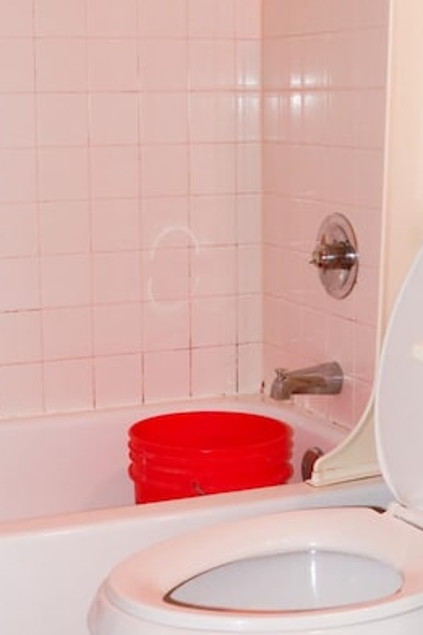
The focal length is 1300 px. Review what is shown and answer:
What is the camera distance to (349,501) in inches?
86.8

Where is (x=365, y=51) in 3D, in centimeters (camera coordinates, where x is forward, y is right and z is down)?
(240, 28, -49)

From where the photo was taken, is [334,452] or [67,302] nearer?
[334,452]

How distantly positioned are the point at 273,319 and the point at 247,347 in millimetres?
101

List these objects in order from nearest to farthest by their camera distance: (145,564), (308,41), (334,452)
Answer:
(145,564), (334,452), (308,41)

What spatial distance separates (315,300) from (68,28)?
757 millimetres

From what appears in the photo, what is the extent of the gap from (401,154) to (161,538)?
0.74 m

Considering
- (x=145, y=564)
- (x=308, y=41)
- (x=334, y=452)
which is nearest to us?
(x=145, y=564)

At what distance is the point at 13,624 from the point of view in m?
2.06

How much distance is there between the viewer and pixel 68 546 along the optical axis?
208 cm

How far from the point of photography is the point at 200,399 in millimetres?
2899

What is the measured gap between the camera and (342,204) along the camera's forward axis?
253cm

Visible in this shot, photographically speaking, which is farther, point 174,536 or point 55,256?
point 55,256

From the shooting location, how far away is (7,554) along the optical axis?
6.70 ft

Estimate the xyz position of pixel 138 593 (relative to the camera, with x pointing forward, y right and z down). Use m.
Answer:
(1.68, -0.09, 0.35)

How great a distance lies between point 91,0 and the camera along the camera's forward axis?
269cm

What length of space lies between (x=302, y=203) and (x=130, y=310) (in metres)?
0.44

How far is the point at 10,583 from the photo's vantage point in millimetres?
2052

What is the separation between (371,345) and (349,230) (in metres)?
0.23

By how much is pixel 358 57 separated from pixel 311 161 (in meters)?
0.28

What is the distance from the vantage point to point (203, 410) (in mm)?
2741

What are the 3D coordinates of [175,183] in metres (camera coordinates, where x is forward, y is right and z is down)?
(2.82, -0.08, -0.29)

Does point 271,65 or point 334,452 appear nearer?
point 334,452
